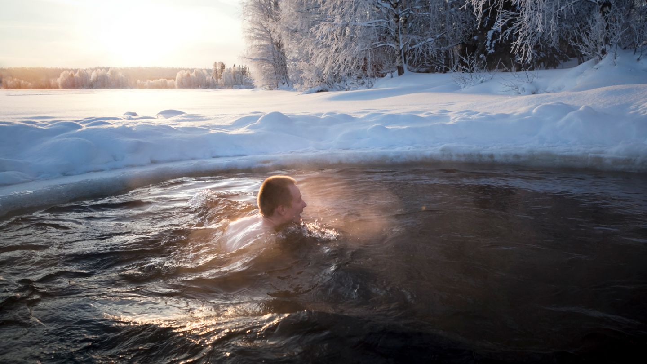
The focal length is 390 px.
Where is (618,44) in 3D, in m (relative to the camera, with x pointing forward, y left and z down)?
(10.57, -7.98, -3.71)

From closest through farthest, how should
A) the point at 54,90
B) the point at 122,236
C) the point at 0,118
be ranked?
the point at 122,236 < the point at 0,118 < the point at 54,90

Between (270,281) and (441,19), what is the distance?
15825 mm

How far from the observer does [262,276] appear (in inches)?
115

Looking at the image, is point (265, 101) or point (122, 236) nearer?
point (122, 236)

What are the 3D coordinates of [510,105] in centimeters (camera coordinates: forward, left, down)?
(761, -363, -148)

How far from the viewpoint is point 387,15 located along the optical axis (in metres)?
16.1

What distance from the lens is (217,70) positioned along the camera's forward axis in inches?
2466

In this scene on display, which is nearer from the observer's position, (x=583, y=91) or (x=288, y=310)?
(x=288, y=310)

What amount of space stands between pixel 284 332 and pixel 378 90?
1292cm

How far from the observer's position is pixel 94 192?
4871 millimetres

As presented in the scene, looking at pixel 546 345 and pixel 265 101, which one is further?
pixel 265 101

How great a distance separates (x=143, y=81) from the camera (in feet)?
209

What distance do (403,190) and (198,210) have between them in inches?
94.2

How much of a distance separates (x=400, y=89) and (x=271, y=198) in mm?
11431

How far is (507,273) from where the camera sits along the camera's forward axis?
2.69 meters

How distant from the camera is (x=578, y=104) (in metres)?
7.01

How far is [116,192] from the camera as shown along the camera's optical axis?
4996mm

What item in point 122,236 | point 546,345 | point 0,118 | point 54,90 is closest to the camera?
point 546,345

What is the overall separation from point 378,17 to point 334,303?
15624mm

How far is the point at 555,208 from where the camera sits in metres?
3.87

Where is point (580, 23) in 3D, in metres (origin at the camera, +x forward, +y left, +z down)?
(11.72, -7.70, -4.76)

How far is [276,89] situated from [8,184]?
27.0 metres
